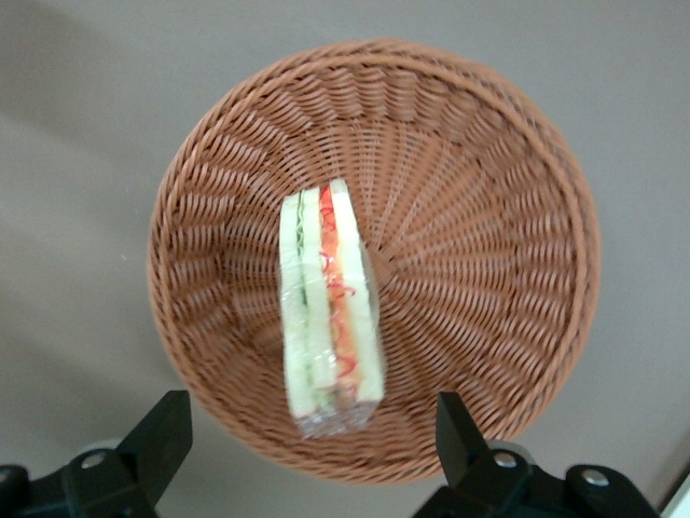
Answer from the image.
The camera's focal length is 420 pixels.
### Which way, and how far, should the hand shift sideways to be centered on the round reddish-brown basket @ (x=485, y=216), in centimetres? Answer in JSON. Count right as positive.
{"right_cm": 11.1}

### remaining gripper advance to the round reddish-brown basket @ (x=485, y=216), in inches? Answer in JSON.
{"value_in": 5.8}

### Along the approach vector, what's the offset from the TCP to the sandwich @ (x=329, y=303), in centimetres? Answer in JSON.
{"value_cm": 7.2}

